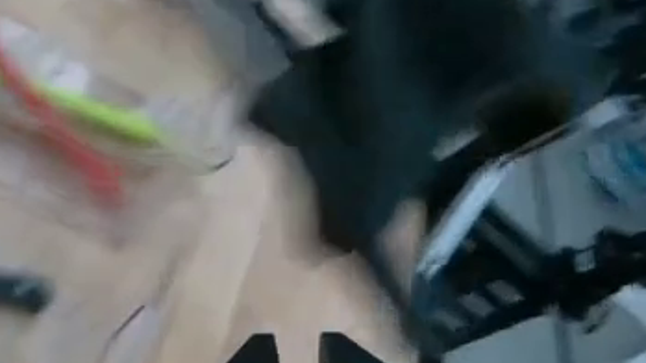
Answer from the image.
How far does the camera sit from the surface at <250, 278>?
Somewhere near 0.462 m.

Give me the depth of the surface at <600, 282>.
The surface at <600, 282> sits about 0.778 m away.

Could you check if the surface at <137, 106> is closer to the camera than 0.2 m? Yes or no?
no

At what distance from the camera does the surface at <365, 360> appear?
That's 0.091 m.

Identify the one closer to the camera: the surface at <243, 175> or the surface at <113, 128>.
That's the surface at <113, 128>.

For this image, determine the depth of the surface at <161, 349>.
Looks like 0.371 m.

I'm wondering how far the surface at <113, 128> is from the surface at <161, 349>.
Best guess: 0.169 m.

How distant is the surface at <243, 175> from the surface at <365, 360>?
0.442 m

